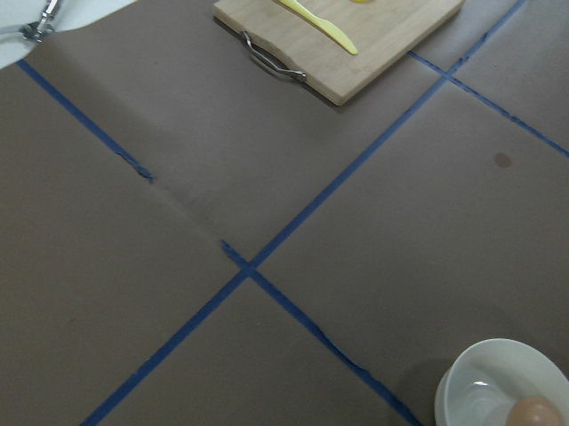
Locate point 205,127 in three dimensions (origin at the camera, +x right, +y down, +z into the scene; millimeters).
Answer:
(-93, -104, 487)

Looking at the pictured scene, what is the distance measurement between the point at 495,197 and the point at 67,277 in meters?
0.470

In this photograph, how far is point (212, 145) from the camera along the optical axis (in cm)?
47.5

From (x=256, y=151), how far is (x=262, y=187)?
0.050 metres

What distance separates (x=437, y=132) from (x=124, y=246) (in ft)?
1.304

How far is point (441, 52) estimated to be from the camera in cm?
60.4

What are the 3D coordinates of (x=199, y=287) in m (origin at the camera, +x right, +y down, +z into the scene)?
(-0.081, 0.069, 0.395)

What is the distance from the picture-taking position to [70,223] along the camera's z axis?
1.343 ft

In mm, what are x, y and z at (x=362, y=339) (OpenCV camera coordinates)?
(73, 117, 390)

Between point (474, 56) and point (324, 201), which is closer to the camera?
point (324, 201)

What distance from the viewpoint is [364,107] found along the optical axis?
533mm

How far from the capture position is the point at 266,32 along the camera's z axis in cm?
55.6

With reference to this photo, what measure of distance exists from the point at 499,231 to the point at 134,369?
1.325 feet

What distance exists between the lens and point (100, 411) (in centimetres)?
33.6

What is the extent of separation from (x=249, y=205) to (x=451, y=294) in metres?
0.228

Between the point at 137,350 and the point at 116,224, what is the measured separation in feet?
0.420

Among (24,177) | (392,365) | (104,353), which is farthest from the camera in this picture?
(24,177)

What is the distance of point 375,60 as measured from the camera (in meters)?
0.554

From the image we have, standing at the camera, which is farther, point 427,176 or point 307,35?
point 307,35

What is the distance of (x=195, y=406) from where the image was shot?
346 millimetres

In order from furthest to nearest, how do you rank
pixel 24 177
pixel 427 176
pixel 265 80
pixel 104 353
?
pixel 265 80, pixel 427 176, pixel 24 177, pixel 104 353

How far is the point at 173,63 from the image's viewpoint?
1.739 ft
